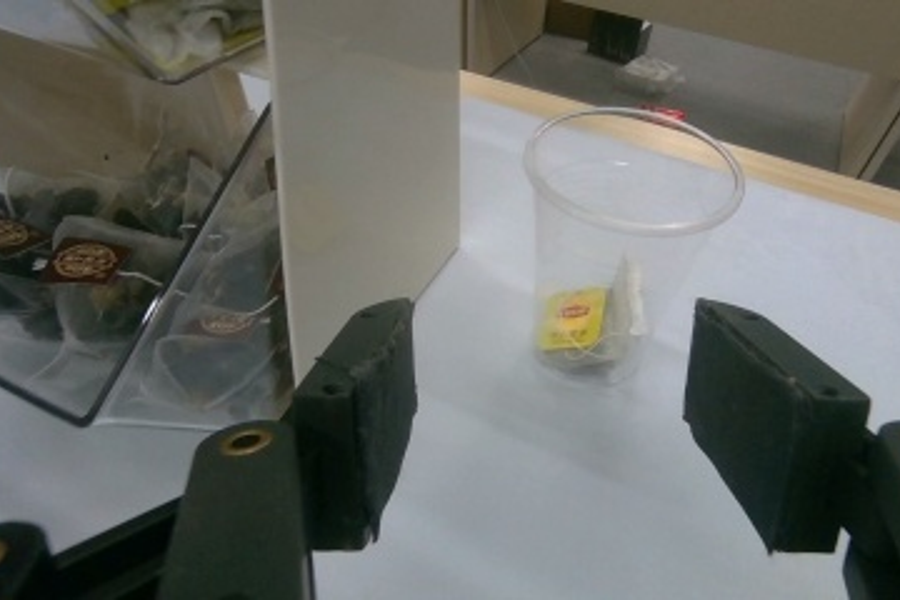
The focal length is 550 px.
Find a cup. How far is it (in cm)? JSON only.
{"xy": [636, 181], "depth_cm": 20.4}
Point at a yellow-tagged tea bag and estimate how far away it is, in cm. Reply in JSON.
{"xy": [571, 331], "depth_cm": 20.7}
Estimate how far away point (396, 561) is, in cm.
17.5
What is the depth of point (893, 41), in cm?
119.2
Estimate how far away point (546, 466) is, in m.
0.201
